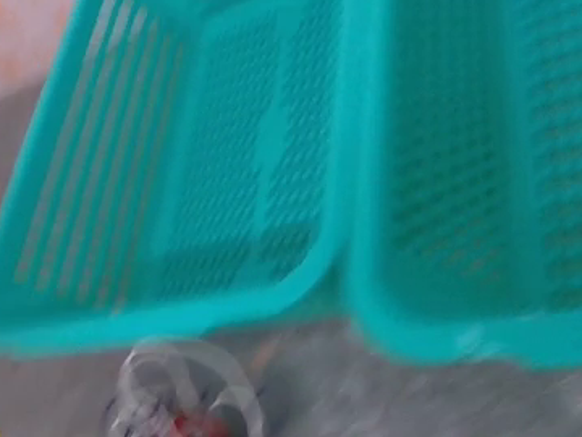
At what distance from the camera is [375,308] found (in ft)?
0.707

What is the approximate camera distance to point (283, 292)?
24.3 centimetres

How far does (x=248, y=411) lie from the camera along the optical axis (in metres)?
0.358

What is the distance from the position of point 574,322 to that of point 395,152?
104mm

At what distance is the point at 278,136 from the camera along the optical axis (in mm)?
442

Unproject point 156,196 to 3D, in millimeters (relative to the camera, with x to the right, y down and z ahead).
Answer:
(-101, -16, 482)

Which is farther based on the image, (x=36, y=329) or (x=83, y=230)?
(x=83, y=230)

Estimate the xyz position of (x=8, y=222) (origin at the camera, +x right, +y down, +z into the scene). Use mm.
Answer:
(-177, 3, 404)

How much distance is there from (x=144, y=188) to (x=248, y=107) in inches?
3.87

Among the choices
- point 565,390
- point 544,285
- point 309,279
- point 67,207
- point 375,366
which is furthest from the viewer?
point 67,207

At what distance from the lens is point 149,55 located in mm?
514

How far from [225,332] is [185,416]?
0.065 metres

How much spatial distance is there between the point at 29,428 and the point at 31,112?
375 millimetres

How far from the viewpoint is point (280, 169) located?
0.429 meters

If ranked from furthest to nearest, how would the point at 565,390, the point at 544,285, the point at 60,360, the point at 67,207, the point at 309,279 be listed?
1. the point at 60,360
2. the point at 67,207
3. the point at 544,285
4. the point at 565,390
5. the point at 309,279

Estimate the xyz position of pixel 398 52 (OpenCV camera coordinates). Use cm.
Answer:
(4.8, -7.3, 27.7)

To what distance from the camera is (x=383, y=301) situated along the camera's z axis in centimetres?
21.7

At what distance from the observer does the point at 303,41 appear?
0.474m

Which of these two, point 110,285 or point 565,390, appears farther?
point 110,285

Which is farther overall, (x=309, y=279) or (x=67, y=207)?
(x=67, y=207)

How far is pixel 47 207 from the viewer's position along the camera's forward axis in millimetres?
423

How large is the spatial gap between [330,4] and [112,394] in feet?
1.052

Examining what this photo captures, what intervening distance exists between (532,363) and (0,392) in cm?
46.1
